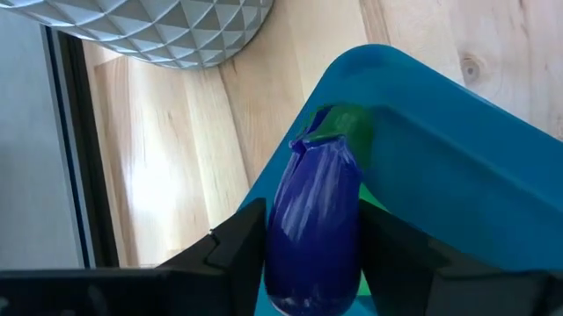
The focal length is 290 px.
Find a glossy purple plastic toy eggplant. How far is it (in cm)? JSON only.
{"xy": [311, 276], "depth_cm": 7.8}
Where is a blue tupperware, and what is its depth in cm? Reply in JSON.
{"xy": [464, 175], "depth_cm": 14.9}
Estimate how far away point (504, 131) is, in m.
0.14
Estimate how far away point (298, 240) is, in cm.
7.9
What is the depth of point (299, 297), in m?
0.08
